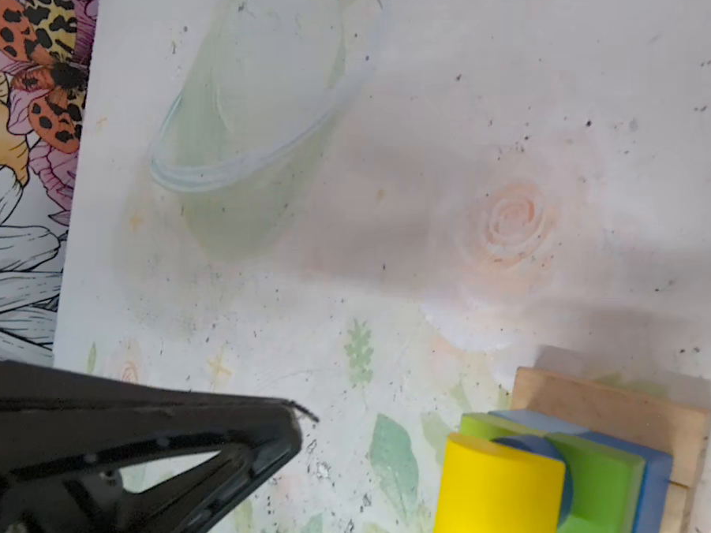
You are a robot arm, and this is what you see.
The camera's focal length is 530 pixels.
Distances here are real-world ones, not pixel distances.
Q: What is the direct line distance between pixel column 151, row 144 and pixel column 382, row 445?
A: 35.5 centimetres
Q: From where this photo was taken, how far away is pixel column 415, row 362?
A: 26.8 centimetres
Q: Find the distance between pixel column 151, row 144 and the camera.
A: 51.8 centimetres
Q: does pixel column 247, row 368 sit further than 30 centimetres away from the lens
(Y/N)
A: Y
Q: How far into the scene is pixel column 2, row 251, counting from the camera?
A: 63.8 centimetres
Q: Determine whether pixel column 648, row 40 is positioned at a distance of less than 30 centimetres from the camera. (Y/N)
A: Y
